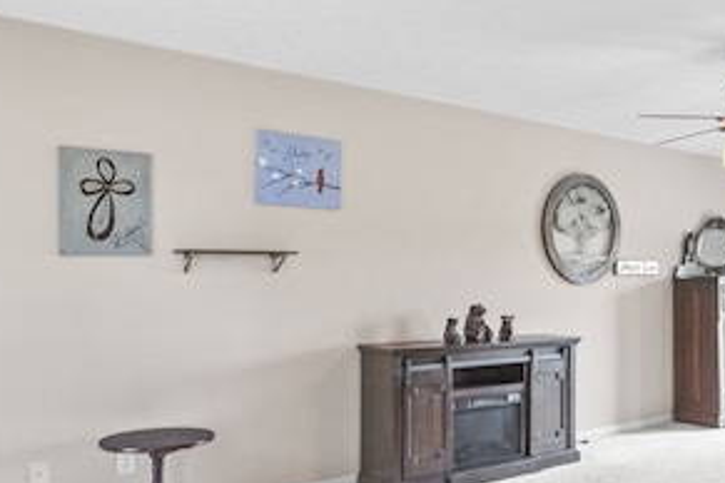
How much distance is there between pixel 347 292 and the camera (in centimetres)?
486

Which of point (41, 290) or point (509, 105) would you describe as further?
point (509, 105)

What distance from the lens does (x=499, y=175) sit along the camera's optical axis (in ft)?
18.3

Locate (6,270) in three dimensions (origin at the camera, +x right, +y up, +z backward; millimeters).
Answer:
(-1560, -149, -3949)

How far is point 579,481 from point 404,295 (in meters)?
1.62

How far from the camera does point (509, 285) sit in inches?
219

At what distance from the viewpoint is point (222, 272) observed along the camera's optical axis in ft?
14.6

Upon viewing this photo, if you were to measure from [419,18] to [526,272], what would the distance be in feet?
8.29

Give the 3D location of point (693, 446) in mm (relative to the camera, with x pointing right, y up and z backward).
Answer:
(2448, -1523, -5381)

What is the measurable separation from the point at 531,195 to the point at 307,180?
6.01ft

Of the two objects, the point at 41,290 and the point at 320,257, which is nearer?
the point at 41,290

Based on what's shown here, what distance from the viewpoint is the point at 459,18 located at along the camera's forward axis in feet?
11.9

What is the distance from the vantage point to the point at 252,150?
15.1 feet

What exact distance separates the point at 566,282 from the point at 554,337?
2.72 ft

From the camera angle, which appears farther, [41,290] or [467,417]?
[467,417]

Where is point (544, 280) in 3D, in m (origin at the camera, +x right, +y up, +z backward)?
(1.38, -0.29, -5.77)

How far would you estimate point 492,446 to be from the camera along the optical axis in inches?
192

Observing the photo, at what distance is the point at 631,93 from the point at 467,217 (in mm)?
1377

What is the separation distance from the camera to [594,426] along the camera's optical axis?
5.96 metres

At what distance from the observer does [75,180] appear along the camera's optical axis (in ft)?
13.5

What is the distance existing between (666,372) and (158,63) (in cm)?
464
